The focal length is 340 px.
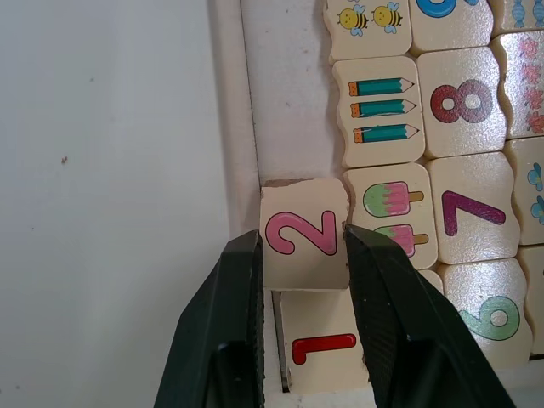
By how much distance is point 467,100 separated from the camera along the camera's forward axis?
0.365 feet

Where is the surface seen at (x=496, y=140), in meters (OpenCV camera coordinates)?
(0.076, -0.021, 0.111)

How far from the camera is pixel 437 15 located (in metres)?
0.111

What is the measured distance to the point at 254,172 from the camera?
0.369ft

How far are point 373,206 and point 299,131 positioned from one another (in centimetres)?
3.5

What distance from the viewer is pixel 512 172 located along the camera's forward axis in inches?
4.39

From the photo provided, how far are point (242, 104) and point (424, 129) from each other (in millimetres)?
62

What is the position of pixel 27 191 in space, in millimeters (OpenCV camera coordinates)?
(-84, -4, 113)

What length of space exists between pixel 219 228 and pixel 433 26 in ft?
0.325

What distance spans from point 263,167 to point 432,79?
6.4cm

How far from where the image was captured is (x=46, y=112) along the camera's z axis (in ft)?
0.373

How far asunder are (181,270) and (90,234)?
34 mm

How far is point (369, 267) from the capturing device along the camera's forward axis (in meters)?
0.080

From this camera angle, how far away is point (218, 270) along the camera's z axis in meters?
0.076

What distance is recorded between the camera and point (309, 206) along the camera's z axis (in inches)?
3.92

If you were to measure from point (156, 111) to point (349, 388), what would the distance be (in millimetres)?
114

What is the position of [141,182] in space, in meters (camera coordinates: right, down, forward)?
(-0.045, -0.007, 0.114)

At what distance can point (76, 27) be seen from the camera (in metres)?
0.114
